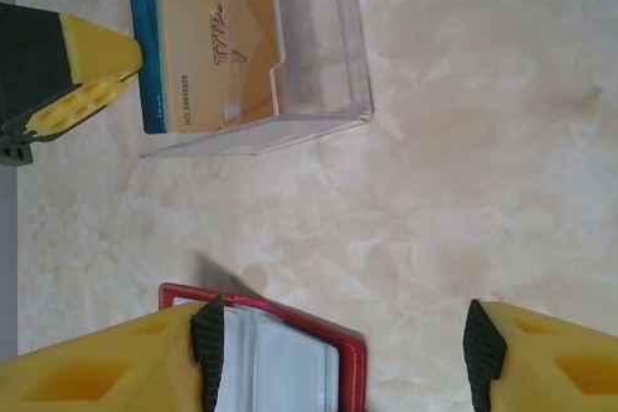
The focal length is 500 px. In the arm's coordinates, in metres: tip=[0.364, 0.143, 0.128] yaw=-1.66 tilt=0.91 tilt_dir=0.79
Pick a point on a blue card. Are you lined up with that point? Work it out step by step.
Blue card: at (149, 90)
Where the gripper would land if lowered straight down: (570, 254)
Offset right in the image ≈ -0.177 m
Offset up in the image ≈ 0.073 m
Image right, in the arm's axes = (cos(yaw), sin(yaw)) = (cos(-1.66), sin(-1.66)) = (-0.089, -0.996)
Image up, in the arm's axes = (-sin(yaw), cos(yaw)) = (0.996, -0.089)
Move = offset right × image right + offset up × image up = -0.177 × (-0.089, -0.996) + 0.073 × (0.996, -0.089) = (0.088, 0.170) m
Goal = tip + move = (0.364, 0.143) + (0.088, 0.170) = (0.452, 0.313) m
Length of the move = √(0.088² + 0.170²) = 0.191 m
Lined up (within 0.02 m)? 0.191 ≥ 0.02, so no
